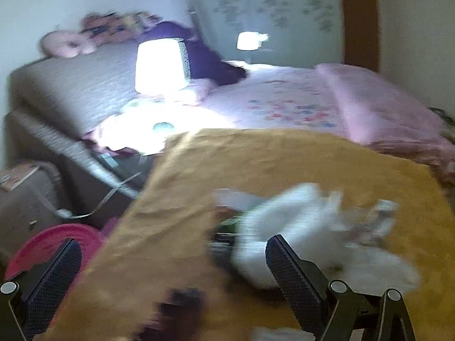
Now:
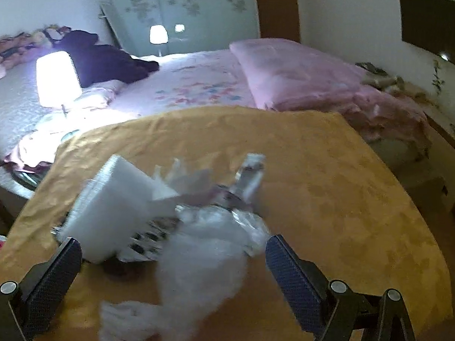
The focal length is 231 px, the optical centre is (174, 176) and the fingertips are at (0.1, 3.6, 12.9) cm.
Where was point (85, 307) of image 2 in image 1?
[229, 330]
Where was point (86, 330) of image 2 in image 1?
out of view
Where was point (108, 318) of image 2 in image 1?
out of view
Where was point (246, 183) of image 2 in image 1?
[378, 226]
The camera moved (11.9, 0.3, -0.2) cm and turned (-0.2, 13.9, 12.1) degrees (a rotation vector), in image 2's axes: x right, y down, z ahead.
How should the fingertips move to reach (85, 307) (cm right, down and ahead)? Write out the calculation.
In image 1: (229, 330)
Lens distortion: too large to triangulate
Depth by eye: about 18.3 cm
Right of the camera: about -8.5 cm
Down from the camera: about 12.6 cm
From the fingertips = (right, down, depth) - fingertips = (-8.5, 12.6, 18.3) - (0.1, 3.6, 12.9) = (-8.6, 9.0, 5.4) cm
If I closed now, would that point be between the fingertips? no
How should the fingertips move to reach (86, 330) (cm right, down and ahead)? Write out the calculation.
In image 1: out of view, so can't triangulate
Depth by eye: about 16.4 cm
Right of the camera: about -8.0 cm
Down from the camera: about 14.0 cm
From the fingertips = (right, down, depth) - fingertips = (-8.0, 14.0, 16.4) - (0.1, 3.6, 12.9) = (-8.1, 10.4, 3.5) cm
If I closed now, would that point be between the fingertips? no
